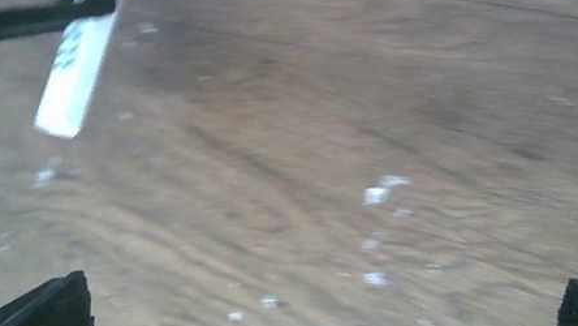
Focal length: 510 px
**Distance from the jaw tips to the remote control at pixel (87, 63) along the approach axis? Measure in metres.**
0.201 metres.

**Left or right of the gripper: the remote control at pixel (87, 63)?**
Left.

